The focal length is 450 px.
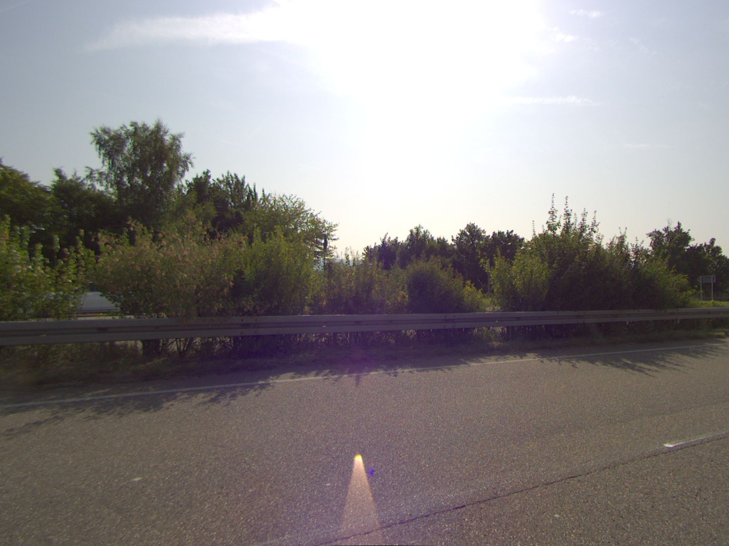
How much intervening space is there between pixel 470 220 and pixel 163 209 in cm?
4039

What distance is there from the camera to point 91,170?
1107 inches

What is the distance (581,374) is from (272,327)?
16.4 feet

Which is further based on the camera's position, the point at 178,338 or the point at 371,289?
the point at 371,289

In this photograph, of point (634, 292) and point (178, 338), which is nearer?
point (178, 338)

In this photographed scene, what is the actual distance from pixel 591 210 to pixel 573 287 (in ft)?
6.68

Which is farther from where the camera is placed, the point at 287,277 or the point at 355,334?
the point at 355,334

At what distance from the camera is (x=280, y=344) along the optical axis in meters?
7.82

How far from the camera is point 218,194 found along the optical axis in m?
38.5

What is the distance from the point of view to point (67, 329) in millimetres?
6332

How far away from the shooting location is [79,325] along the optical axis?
6.30m

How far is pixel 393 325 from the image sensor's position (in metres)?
8.54

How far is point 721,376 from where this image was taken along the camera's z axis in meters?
6.96

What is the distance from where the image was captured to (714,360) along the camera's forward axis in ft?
27.2

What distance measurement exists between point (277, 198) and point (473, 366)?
115ft

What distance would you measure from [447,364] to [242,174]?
40.2 m

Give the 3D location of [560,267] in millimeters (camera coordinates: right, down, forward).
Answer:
(4976, -129, 11191)

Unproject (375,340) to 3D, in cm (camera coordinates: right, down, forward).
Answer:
(21, 125, 869)

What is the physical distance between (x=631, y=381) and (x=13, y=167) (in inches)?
1063

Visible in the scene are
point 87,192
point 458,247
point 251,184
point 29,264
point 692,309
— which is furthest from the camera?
point 458,247

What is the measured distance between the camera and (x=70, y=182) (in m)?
27.4

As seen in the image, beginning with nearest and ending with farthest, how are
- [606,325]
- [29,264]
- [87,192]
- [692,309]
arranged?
[29,264] < [606,325] < [692,309] < [87,192]

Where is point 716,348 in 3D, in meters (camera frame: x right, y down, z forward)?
(7.91, 1.63, 9.76)
